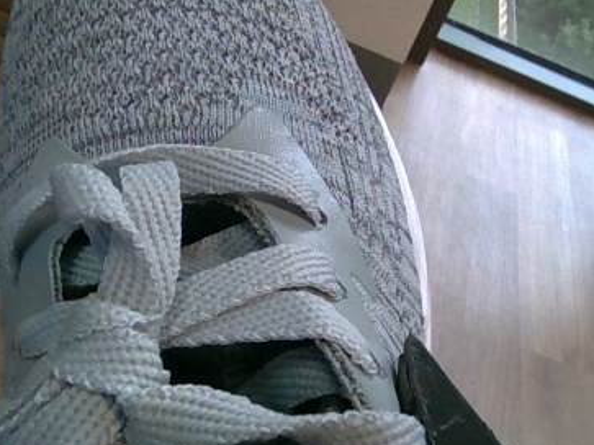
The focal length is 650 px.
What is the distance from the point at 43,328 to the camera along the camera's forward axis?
7.7 centimetres

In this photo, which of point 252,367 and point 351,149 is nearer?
point 252,367

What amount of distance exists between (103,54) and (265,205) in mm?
52

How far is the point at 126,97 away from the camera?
4.62 inches

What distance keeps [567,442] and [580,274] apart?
0.334 m

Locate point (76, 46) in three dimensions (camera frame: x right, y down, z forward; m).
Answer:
(-0.043, -0.034, 0.129)

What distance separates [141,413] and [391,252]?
0.199 feet

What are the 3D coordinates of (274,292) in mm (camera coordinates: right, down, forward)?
(-3, 9, 83)

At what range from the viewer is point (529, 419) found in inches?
30.95

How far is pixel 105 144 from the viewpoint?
0.109 metres

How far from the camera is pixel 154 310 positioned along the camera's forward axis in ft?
0.252

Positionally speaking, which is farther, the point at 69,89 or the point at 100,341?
the point at 69,89

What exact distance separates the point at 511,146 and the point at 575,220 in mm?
186

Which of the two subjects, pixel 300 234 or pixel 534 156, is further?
pixel 534 156

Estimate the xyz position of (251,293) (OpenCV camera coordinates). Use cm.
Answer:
(-0.6, 0.9, 8.1)

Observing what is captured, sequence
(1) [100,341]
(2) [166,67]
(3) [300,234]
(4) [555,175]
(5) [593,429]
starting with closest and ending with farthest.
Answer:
(1) [100,341] → (3) [300,234] → (2) [166,67] → (5) [593,429] → (4) [555,175]

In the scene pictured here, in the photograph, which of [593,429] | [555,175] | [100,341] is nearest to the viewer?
[100,341]

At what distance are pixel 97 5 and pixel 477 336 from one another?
31.52 inches

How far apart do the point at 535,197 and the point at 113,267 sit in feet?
3.757

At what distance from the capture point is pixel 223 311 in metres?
0.080

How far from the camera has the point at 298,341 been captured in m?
0.083

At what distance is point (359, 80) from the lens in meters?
0.151

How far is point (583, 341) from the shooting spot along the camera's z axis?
0.916 meters
